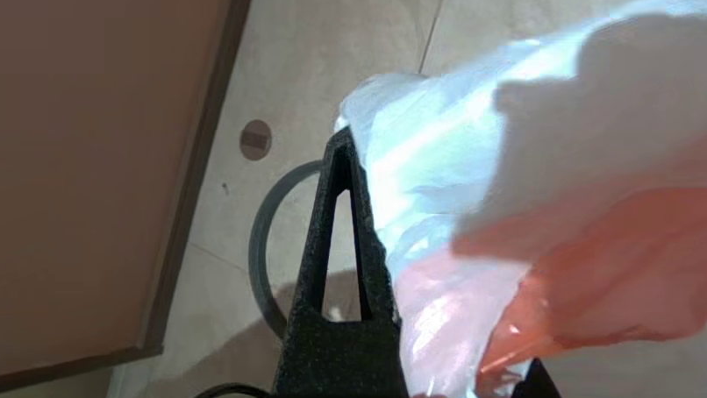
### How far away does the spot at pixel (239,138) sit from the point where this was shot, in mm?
Its depth is about 776 mm.

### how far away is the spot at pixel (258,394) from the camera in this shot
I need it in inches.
About 30.1 in from the camera.

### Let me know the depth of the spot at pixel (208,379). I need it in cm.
Around 79.1 cm.

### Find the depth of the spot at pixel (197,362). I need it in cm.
80.2 cm, roughly.

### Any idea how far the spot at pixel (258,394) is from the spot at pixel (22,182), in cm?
Looks like 39.9 cm.

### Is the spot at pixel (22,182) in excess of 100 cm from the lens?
No

